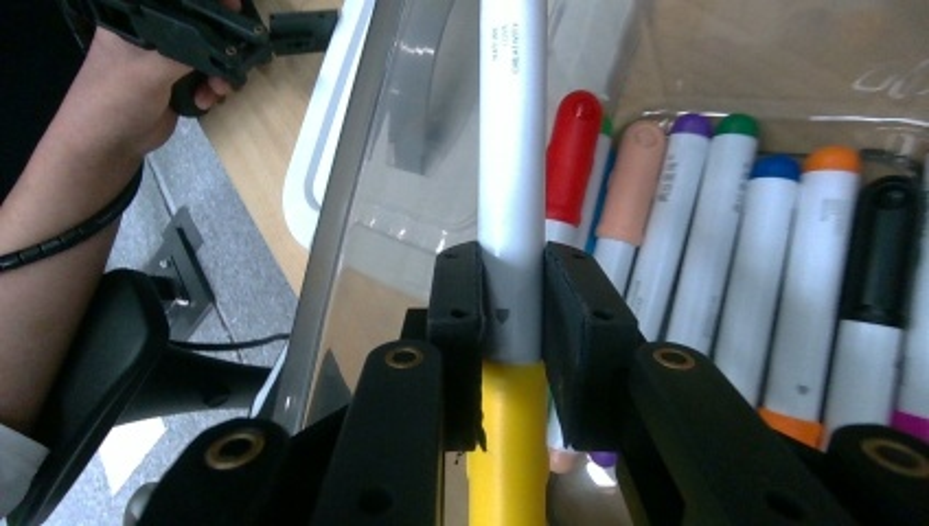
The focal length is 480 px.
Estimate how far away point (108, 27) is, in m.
0.258
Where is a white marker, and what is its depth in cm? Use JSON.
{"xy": [691, 130], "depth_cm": 17.5}
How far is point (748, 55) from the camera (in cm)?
18.6
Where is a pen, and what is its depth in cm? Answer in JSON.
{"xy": [807, 307], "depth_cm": 15.2}
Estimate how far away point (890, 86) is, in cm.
16.5
